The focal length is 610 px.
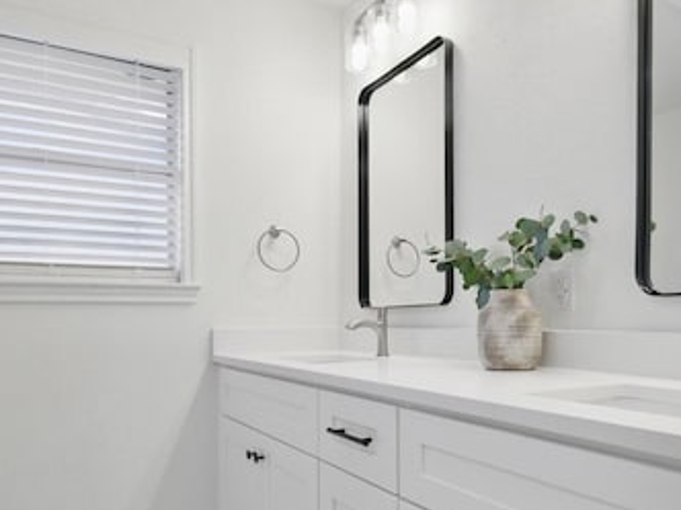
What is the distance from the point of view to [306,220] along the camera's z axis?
2.63 m

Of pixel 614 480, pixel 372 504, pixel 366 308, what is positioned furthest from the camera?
pixel 366 308

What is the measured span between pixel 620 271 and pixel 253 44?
1797 mm

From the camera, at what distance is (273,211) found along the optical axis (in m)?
2.56

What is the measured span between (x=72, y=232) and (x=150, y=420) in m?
0.72

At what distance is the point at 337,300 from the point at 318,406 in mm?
1161

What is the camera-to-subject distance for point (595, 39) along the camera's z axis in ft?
5.03

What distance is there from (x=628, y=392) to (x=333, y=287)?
1.61m

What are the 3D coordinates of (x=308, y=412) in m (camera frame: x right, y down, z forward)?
(-0.08, 0.41, 1.56)

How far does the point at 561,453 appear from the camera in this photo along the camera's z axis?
2.58 feet

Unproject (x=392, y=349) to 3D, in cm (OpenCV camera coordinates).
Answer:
(20, 36, 223)

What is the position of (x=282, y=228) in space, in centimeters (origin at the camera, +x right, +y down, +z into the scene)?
(-23, -10, 257)

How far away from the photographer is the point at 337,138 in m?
2.73

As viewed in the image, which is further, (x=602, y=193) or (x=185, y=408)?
(x=185, y=408)

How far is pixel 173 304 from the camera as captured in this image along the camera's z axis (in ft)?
7.67

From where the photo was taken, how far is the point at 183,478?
2284 millimetres

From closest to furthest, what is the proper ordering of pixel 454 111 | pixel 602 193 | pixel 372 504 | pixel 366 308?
pixel 372 504 < pixel 602 193 < pixel 454 111 < pixel 366 308

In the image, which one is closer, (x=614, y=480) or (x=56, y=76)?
(x=614, y=480)

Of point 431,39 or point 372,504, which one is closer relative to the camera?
point 372,504

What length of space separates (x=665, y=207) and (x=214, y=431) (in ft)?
5.86

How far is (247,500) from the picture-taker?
6.50ft

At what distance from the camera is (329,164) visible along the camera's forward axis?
8.85ft

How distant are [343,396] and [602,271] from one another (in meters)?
0.71
